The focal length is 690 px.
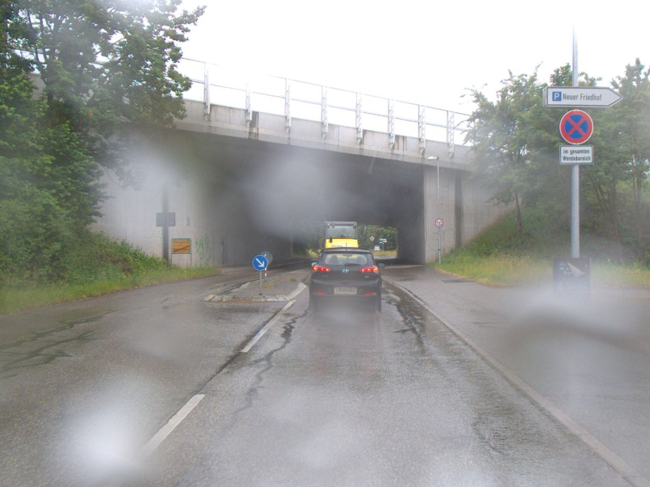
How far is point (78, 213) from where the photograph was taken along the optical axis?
22191mm

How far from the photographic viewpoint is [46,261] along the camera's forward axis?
20.8 metres

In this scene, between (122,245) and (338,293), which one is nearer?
(338,293)

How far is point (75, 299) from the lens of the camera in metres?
19.5

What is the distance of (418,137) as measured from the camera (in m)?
46.0

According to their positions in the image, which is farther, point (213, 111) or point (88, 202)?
point (213, 111)

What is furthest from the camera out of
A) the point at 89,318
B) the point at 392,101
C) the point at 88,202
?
the point at 392,101

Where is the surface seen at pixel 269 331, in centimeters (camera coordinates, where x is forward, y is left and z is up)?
(1923, 153, -235)

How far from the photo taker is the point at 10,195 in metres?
18.3

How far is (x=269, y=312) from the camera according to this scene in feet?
63.2

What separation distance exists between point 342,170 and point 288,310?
29581mm

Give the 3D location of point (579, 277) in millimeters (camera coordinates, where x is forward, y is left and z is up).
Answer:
(24319, -9162, -1182)

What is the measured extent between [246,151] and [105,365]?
33.6m

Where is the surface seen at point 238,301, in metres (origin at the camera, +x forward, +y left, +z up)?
(18.84, 2.37, -1.50)

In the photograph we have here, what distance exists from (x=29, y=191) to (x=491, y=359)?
14760mm

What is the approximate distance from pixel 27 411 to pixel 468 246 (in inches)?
1652

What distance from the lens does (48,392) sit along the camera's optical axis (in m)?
7.30

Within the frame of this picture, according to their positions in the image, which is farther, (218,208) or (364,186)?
(364,186)

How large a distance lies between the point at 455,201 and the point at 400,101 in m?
8.04

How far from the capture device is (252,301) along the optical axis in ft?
61.5

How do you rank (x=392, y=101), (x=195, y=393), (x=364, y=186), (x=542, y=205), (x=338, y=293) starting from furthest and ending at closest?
1. (x=364, y=186)
2. (x=392, y=101)
3. (x=338, y=293)
4. (x=542, y=205)
5. (x=195, y=393)

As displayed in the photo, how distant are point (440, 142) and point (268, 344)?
3063 centimetres

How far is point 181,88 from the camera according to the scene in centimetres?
2759
